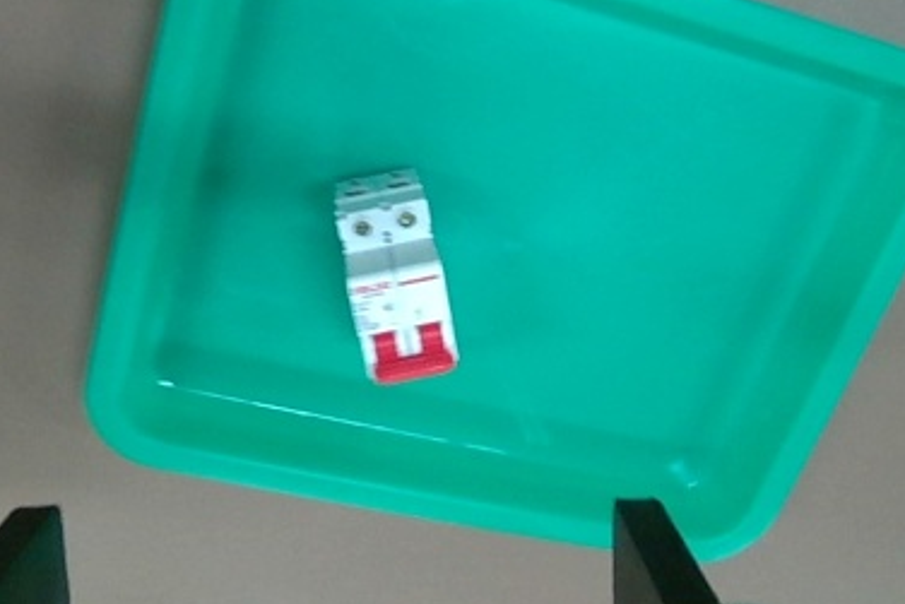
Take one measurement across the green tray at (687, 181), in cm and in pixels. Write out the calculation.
True size ≈ 32.7 cm
Edge pixels: (139, 138), (861, 352)
Apparent size = √((861 - 139)² + (352 - 138)²) = 753 px
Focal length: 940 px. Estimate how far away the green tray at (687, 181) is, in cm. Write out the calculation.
Distance from the camera = focal length · true size / apparent size = 940 · 32.7 / 753 = 40.8 cm
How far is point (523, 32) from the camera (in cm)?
38.2
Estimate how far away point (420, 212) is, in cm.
36.1
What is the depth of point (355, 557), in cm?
46.8
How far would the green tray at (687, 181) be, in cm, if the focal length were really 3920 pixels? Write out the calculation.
Distance from the camera = focal length · true size / apparent size = 3920 · 32.7 / 753 = 170.2 cm
